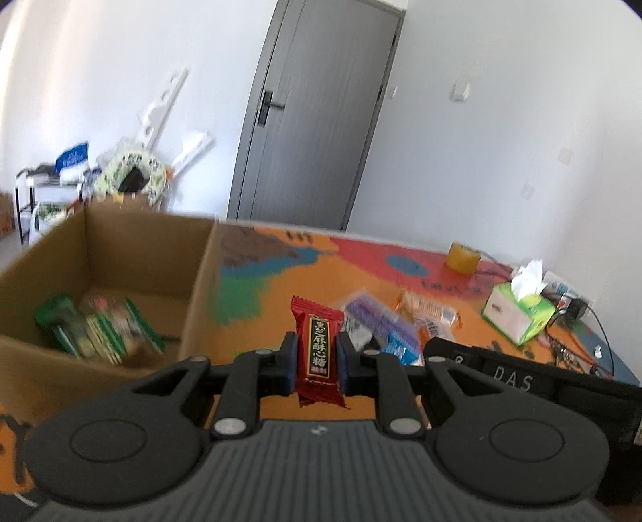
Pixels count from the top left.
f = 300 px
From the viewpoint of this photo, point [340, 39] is 1.52 m away.
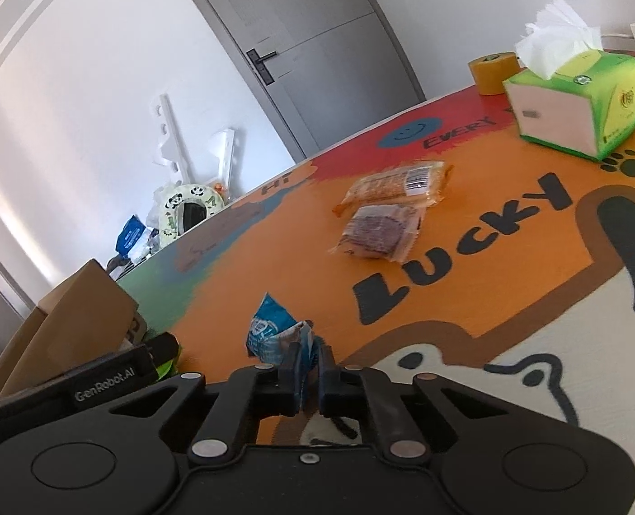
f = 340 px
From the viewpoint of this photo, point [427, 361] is 0.15 m away.
